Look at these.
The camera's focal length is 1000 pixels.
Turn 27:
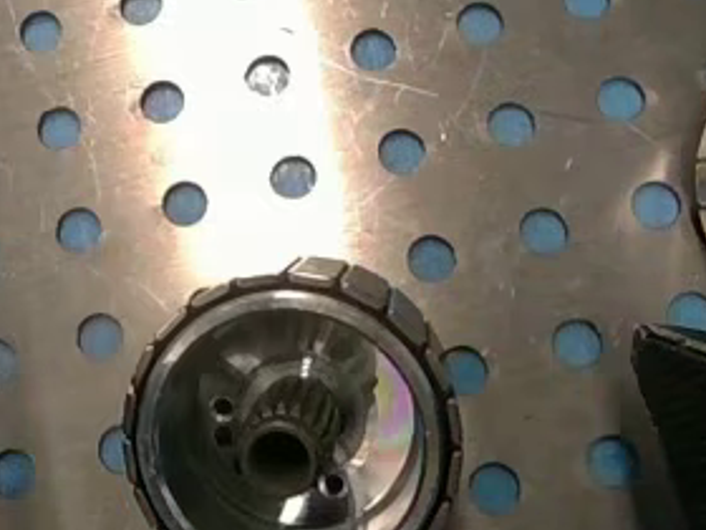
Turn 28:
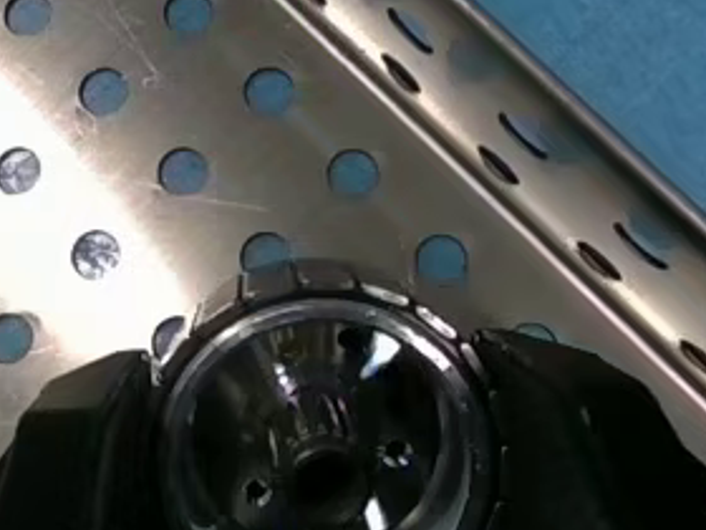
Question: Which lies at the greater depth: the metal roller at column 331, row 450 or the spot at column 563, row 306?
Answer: the spot at column 563, row 306

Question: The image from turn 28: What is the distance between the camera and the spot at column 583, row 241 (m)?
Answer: 0.124 meters

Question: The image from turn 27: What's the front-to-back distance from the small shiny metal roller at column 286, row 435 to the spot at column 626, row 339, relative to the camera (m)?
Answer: 0.021 meters

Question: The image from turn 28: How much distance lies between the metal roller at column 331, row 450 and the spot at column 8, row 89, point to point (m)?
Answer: 0.066 meters

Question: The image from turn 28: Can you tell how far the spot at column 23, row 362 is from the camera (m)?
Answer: 0.121 meters

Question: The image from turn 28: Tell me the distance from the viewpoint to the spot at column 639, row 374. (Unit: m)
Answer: 0.123 meters

